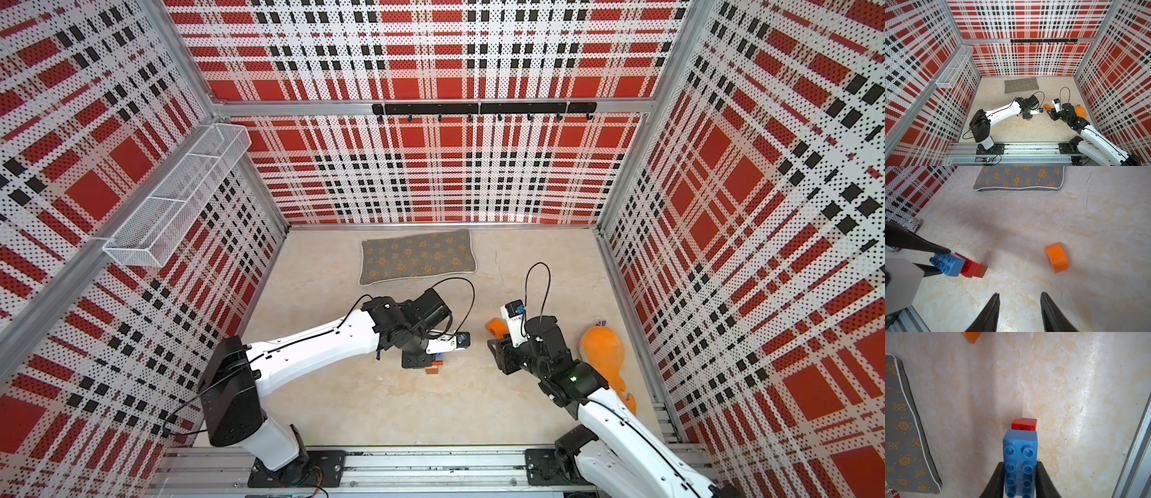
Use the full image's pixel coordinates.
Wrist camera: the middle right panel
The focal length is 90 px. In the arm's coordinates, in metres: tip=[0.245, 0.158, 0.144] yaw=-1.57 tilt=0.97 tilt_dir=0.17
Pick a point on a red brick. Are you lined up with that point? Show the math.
Red brick: at (968, 268)
Where the gripper would land if lowered straight down: (1033, 300)
Error right in the picture ≈ -0.125 m
Error up in the picture ≈ 0.055 m
Picture right, in the arm's axes = (cos(yaw), sin(yaw)) = (cos(-1.57), sin(-1.57)) = (0.001, -1.000)
Picture up, in the arm's axes = (-sin(yaw), cos(yaw)) = (1.000, 0.001)
Move = error right × picture right + error up × picture up = -0.125 × (0.001, -1.000) + 0.055 × (1.000, 0.001) = (0.055, 0.125) m
Goal = tip + move = (0.245, 0.158) + (0.055, 0.125) = (0.300, 0.283) m
Length of the move = √(0.055² + 0.125²) = 0.137 m
Lined up (within 0.02 m)? 0.137 ≥ 0.02, so no
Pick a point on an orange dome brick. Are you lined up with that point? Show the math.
Orange dome brick: at (1056, 258)
Where the gripper would land if lowered straight down: (1033, 300)
Error right in the picture ≈ 0.059 m
Error up in the picture ≈ 0.076 m
Picture right, in the arm's axes = (cos(yaw), sin(yaw)) = (cos(-1.57), sin(-1.57)) = (0.001, -1.000)
Picture up, in the arm's axes = (-sin(yaw), cos(yaw)) = (1.000, 0.001)
Move = error right × picture right + error up × picture up = 0.059 × (0.001, -1.000) + 0.076 × (1.000, 0.001) = (0.076, -0.059) m
Goal = tip + move = (0.245, 0.158) + (0.076, -0.059) = (0.321, 0.099) m
Length of the move = √(0.076² + (-0.059)²) = 0.096 m
Lined up (within 0.02 m)? 0.096 ≥ 0.02, so no
